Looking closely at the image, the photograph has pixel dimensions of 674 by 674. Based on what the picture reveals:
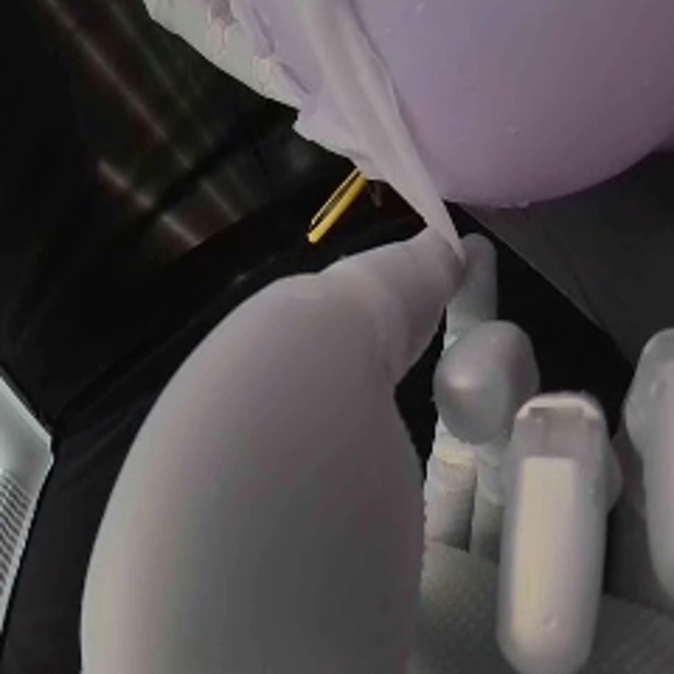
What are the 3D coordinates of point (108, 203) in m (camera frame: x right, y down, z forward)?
(-0.671, -0.312, 1.003)

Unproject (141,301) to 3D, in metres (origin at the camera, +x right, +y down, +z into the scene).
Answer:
(-0.616, -0.093, 1.138)

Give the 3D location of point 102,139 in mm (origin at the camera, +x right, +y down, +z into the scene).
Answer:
(-665, -441, 932)

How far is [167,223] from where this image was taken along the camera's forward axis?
1.07 meters

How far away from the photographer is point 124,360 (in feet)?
3.92

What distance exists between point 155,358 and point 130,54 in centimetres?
71.7

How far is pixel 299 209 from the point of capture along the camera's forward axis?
114.3cm

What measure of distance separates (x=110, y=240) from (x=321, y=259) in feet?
2.10

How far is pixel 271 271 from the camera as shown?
1122 millimetres

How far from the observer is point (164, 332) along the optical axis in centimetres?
118.4

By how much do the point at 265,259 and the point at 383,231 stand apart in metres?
0.38

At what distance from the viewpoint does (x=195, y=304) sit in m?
1.18

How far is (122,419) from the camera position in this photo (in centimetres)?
110.5

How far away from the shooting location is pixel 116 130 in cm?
93.4

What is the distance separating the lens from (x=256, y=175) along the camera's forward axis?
1079mm
